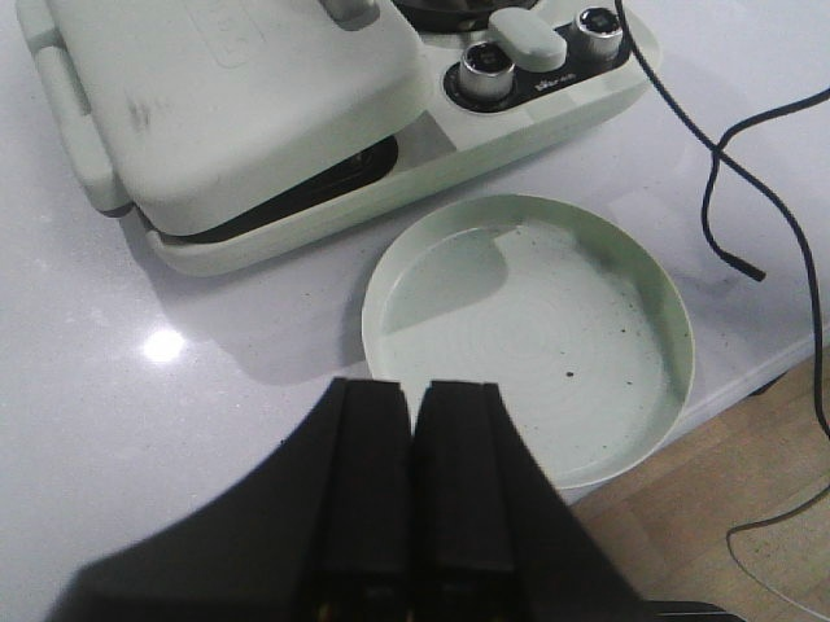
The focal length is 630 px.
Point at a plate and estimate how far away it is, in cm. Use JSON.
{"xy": [525, 294], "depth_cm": 38.5}
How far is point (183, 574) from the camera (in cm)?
6.4
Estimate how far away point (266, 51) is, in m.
0.323
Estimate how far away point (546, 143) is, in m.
0.411
